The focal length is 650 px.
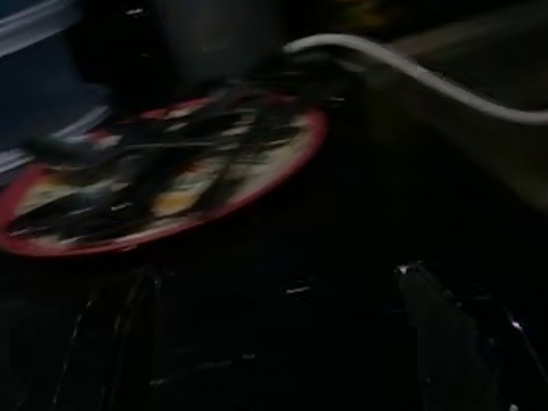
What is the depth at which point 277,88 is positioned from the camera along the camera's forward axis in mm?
464

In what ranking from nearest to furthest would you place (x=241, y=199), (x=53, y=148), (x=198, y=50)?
(x=241, y=199)
(x=53, y=148)
(x=198, y=50)

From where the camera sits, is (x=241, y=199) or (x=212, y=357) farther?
(x=241, y=199)

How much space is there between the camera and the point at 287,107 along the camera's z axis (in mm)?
428

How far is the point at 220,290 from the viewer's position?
0.29m

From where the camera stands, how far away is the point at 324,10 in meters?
0.65

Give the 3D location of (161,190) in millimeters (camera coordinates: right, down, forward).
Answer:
(-65, -9, 376)

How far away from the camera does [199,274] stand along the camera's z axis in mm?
305

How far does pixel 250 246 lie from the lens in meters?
0.32

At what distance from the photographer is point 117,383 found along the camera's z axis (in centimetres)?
7.4

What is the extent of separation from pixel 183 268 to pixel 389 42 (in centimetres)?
39.5

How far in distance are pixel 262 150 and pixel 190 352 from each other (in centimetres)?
16.4

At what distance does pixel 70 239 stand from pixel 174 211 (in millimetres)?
57

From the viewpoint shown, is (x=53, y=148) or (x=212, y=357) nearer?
(x=212, y=357)

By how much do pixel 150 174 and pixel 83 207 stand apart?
47 mm

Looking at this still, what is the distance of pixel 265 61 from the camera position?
1.936 ft

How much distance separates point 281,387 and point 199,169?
18.9 centimetres

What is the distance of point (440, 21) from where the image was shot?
632 mm

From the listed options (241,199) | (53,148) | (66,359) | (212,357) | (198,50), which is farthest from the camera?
(198,50)

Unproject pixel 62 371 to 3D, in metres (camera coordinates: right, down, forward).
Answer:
(-0.025, 0.020, 0.075)

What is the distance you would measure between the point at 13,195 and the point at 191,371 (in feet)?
0.78

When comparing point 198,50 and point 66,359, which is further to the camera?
point 198,50

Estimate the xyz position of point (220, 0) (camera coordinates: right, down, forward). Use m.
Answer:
(-0.046, -0.178, 0.557)
